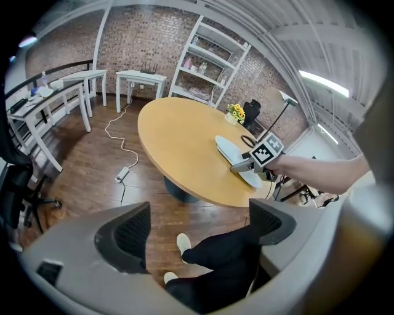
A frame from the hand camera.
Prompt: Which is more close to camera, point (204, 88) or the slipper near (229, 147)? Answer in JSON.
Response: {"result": "slipper near (229, 147)"}

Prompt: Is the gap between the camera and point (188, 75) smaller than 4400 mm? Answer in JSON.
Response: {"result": true}

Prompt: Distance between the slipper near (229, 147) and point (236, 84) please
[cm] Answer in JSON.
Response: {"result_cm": 256.3}

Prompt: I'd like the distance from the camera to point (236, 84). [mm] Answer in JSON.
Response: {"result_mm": 2000}

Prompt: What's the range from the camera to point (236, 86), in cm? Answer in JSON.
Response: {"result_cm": 203.9}

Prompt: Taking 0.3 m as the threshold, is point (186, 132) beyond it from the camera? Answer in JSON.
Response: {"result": true}

